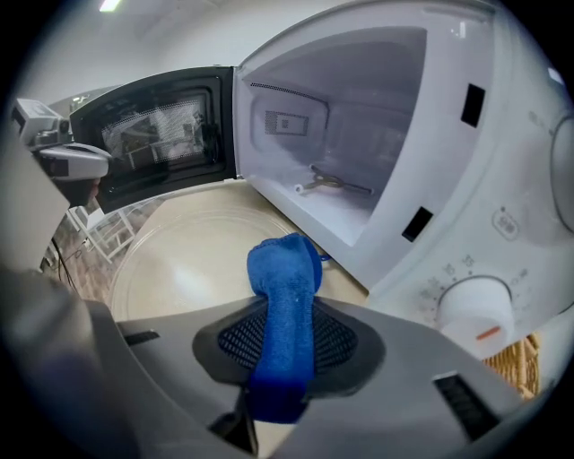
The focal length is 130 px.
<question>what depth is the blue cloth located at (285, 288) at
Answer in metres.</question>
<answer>around 0.094 m</answer>
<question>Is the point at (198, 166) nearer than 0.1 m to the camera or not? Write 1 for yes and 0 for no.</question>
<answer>0</answer>
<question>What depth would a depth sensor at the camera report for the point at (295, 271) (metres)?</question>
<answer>around 0.100 m</answer>
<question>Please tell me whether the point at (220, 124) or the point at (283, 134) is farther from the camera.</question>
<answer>the point at (283, 134)</answer>
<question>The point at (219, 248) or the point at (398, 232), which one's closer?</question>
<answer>the point at (398, 232)</answer>
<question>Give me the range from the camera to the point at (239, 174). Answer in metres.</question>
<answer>around 0.291 m</answer>
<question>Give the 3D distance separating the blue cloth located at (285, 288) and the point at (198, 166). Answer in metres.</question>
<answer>around 0.302 m</answer>
